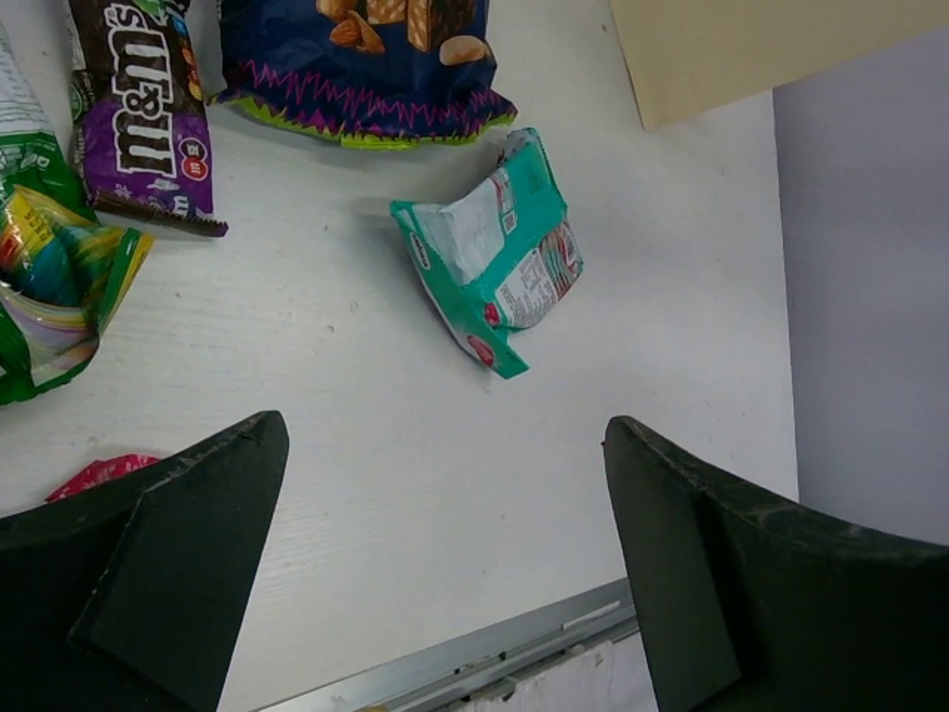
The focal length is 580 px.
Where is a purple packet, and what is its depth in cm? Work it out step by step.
Position in the image: (143, 140)
Edge pixels: (75, 129), (204, 108)
Size in pixels = sqrt((204 - 75)^2 + (129 - 108)^2) = 131 px
True size ≈ 5.3 cm
Distance = focal length * true size / size in pixels = 580 * 5.3 / 131 = 23.5 cm
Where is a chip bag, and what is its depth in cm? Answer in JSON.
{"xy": [353, 73], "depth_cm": 28.8}
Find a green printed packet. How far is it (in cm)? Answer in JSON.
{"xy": [496, 255], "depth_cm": 36.8}
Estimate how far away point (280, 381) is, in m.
0.30
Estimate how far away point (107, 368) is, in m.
0.25
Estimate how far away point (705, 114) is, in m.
0.64
